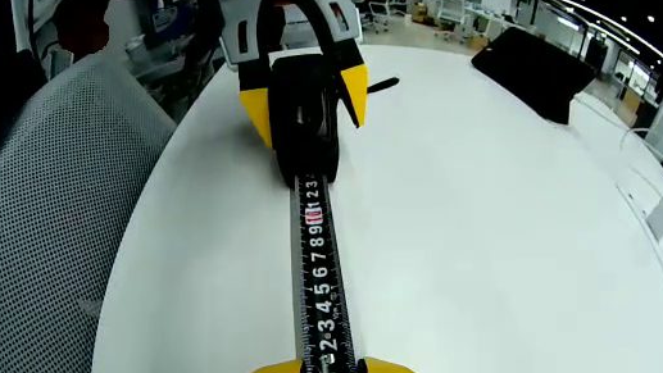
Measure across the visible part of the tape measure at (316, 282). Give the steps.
Real size ≈ 2.4 cm
Opposite edges: (297, 286), (341, 279)
Size in pixels = √((341 - 297)² + (286 - 279)²) = 45 px
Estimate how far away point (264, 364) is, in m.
0.126
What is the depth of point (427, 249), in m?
0.166
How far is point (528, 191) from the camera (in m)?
0.195
